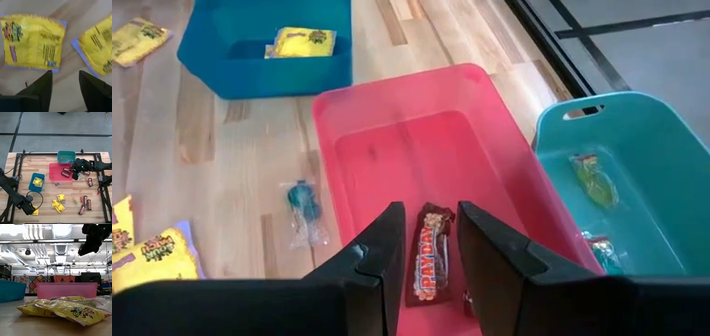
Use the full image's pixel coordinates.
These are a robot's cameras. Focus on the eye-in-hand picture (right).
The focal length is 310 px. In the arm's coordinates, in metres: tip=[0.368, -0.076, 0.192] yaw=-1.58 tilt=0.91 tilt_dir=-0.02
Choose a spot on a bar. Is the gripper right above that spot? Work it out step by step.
Bar: pixel (428, 261)
Where the gripper would land: (419, 298)
Error right in the image ≈ 0.007 m
Error up in the image ≈ 0.029 m
Image right, in the arm's axes = (cos(yaw), sin(yaw)) = (cos(-1.58), sin(-1.58)) = (-0.009, -1.000)
Image up, in the arm's axes = (-sin(yaw), cos(yaw)) = (1.000, -0.009)
Move = error right × image right + error up × image up = 0.007 × (-0.009, -1.000) + 0.029 × (1.000, -0.009) = (0.029, -0.007) m
Target = tip + move = (0.368, -0.076) + (0.029, -0.007) = (0.397, -0.083) m
Length of the move = √(0.029² + (-0.007)²) = 0.030 m
Lined up (within 0.02 m)? 0.030 ≥ 0.02, so no
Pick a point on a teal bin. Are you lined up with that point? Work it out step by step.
Teal bin: pixel (663, 140)
Where the gripper would land: (419, 298)
Error right in the image ≈ 0.245 m
Error up in the image ≈ 0.141 m
Image right, in the arm's axes = (cos(yaw), sin(yaw)) = (cos(-1.58), sin(-1.58)) = (-0.009, -1.000)
Image up, in the arm's axes = (-sin(yaw), cos(yaw)) = (1.000, -0.009)
Move = error right × image right + error up × image up = 0.245 × (-0.009, -1.000) + 0.141 × (1.000, -0.009) = (0.139, -0.246) m
Target = tip + move = (0.368, -0.076) + (0.139, -0.246) = (0.507, -0.322) m
Length of the move = √(0.139² + (-0.246)²) = 0.283 m
Lined up (within 0.02 m)? 0.283 ≥ 0.02, so no
